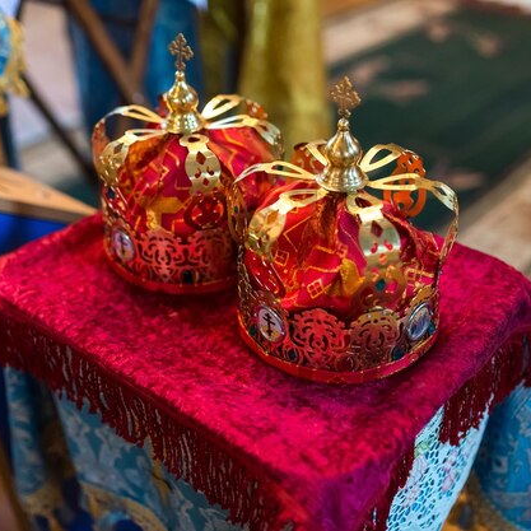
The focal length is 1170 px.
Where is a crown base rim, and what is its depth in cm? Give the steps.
Pixel: (338, 376)
Edges: (241, 338), (417, 361)
Span in the image = sqrt((417 - 241)^2 + (361 - 338)^2) = 177 px
Real span ≈ 17.0 cm
Distance = focal length * real span / span in the image = 1170 * 17.0 / 177 = 112.4 cm
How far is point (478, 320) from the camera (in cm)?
119.2
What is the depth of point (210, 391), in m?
1.123
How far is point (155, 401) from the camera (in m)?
1.133
